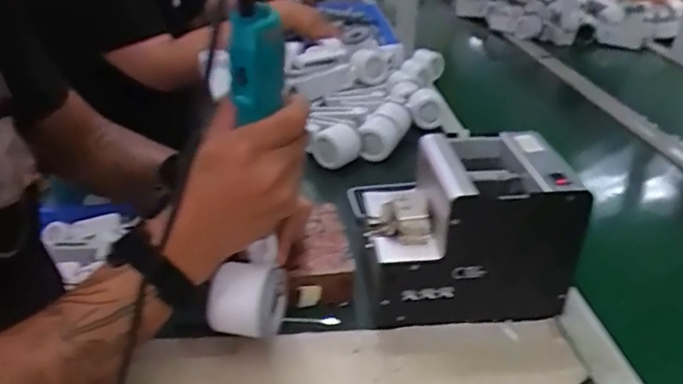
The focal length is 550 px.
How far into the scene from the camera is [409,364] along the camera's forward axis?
1.565 feet

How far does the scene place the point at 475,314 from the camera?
51.4 centimetres

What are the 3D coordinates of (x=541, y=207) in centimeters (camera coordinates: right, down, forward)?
(16.7, 1.3, 45.8)

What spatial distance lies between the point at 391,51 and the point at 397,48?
2.7 centimetres

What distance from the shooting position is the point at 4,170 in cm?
50.0

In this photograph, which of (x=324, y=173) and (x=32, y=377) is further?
(x=324, y=173)

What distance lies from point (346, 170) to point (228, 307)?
38.6 centimetres

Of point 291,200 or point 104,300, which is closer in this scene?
point 104,300

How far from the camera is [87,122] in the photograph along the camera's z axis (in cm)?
61.7

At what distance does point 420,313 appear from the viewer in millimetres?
508

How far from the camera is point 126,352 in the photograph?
0.369 m

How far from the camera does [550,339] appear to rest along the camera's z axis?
1.651ft

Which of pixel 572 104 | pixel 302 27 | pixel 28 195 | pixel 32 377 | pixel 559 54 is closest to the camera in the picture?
pixel 32 377

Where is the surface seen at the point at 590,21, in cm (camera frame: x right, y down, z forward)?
(58.3, -39.9, 127.8)

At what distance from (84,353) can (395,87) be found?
2.158 ft

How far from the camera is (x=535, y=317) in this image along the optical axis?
52.1cm

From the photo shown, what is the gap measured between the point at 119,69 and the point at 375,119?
1.599 ft

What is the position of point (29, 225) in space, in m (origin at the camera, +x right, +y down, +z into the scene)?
(-0.296, 0.031, 0.518)

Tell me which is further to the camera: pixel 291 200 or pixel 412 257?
pixel 412 257

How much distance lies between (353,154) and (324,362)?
1.195 feet

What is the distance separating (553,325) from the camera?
51.8 cm

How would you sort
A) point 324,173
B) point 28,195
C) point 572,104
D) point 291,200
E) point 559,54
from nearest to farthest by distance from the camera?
point 291,200, point 28,195, point 324,173, point 559,54, point 572,104

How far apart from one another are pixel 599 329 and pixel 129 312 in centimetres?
42.6
